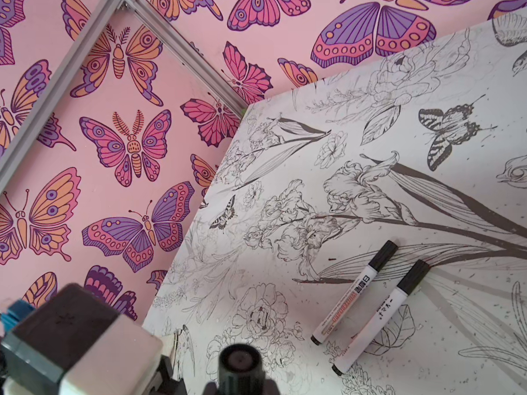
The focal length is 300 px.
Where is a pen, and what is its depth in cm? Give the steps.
Position in the image: (346, 360)
Endpoints: (335, 372), (425, 263)
Size in pixels = sqrt((425 - 335)^2 + (372 - 263)^2) = 141 px
True size ≈ 13.7 cm
Depth = focal length * true size / size in pixels = 300 * 13.7 / 141 = 29.1 cm
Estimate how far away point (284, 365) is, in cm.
36.8
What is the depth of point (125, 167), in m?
0.720
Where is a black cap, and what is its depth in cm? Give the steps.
Position in the image: (419, 268)
Endpoints: (402, 290), (425, 262)
Size in pixels = sqrt((425 - 402)^2 + (290 - 262)^2) = 36 px
True size ≈ 3.4 cm
Depth = focal length * true size / size in pixels = 300 * 3.4 / 36 = 28.3 cm
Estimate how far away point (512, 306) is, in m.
0.237
